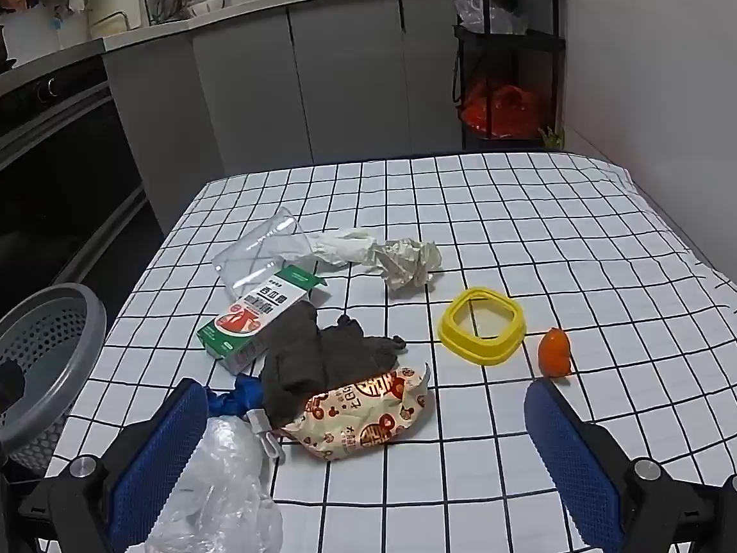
Input: Distance of the grey perforated trash basket at (52, 332) relative to the red-patterned snack wrapper at (340, 422)?
Output: 507 millimetres.
Input: How far off is the red-patterned snack wrapper from whoever took this picture?
Output: 255 millimetres.
Input: I'm curious how long the red-patterned snack wrapper is.
Output: 95 millimetres.
Input: How far off is the dark rag at (308, 361) from whoever took this picture?
Output: 287 millimetres.
Input: How far into the scene is the grey perforated trash basket, counting from the camera?
Output: 458 millimetres.
